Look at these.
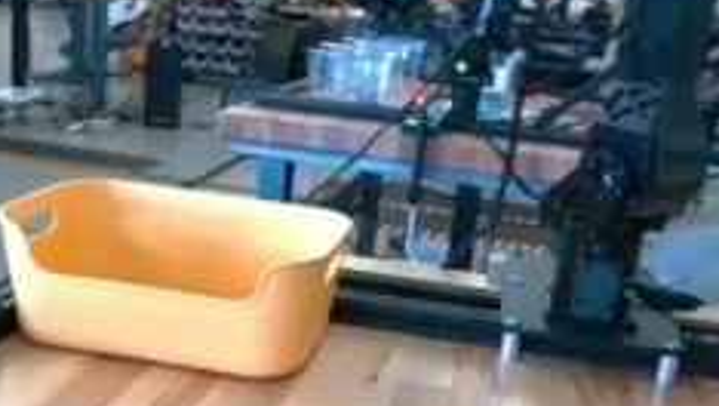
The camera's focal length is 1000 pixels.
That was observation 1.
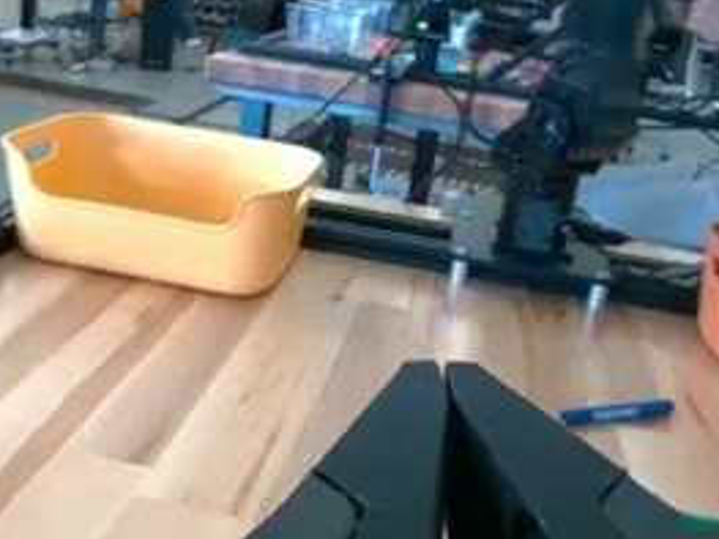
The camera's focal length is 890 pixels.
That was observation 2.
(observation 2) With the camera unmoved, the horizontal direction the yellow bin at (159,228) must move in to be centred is right.
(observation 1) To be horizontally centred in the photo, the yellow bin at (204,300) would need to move right.
